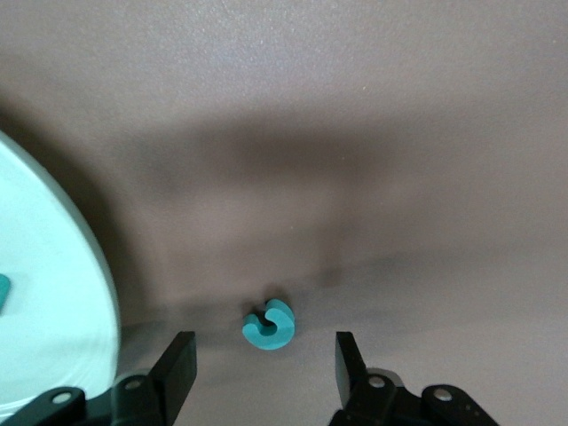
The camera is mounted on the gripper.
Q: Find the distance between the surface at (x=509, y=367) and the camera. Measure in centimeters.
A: 18.1 cm
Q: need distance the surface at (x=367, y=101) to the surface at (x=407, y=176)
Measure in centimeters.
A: 3.5 cm
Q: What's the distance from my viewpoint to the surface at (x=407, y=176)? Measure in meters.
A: 0.144 m
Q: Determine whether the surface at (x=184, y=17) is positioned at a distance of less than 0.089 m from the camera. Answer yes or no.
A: no
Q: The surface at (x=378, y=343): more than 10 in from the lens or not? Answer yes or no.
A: no
